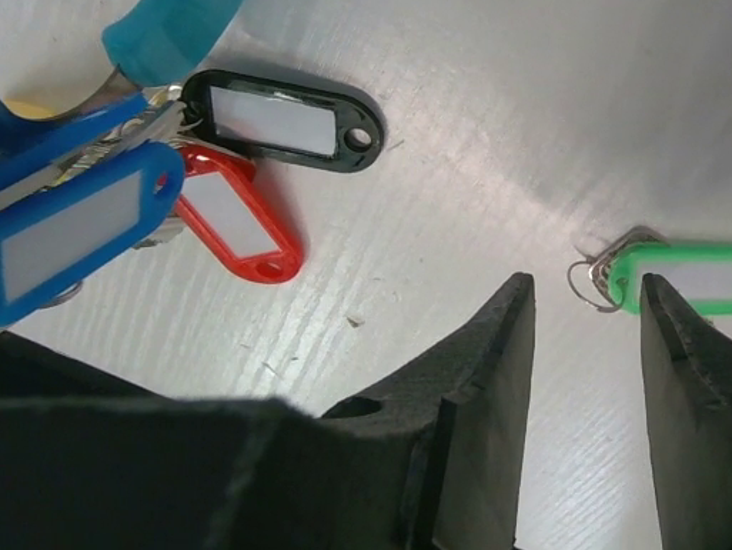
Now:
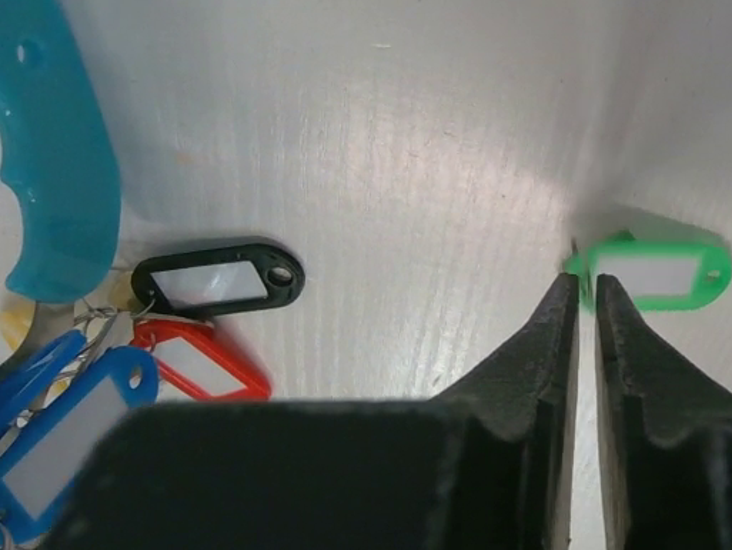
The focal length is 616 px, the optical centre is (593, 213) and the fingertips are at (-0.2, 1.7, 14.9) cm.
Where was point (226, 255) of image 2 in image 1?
[309, 96]
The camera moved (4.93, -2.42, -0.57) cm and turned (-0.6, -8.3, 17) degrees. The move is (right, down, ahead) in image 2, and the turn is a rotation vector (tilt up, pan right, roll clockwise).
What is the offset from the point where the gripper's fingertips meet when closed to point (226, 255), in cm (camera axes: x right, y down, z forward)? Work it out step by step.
In image 1: (309, 96)
Lens distortion: small
Without the rotation = (309, 96) rotated by (0.6, 8.3, -17) degrees = (389, 167)
Shift in x = 389 - 226 = 163 px
Pixels from centre = 389 - 593 = -204 px
Depth = (focal length * move right - pixels from centre * move ahead) / shift = (616 * 4.93 - (-204) * (-0.57)) / 163 = (3036.88 - 116.28) / 163 = 2920.6 / 163 = 17.9 cm
Right of the camera = (x - centre x) * depth / focal length = (226 - 593) * 17.9 / 616 = -10.7 cm
Down from the camera = (y - centre y) * depth / focal length = (255 - 213) * 17.9 / 616 = 1.2 cm
From the fingertips = (right, down, depth) - fingertips = (-10.7, 1.2, 17.9) - (-0.2, 1.7, 14.9) = (-10.5, -0.5, 3.0) cm
Would the fingertips close on that exact spot? no
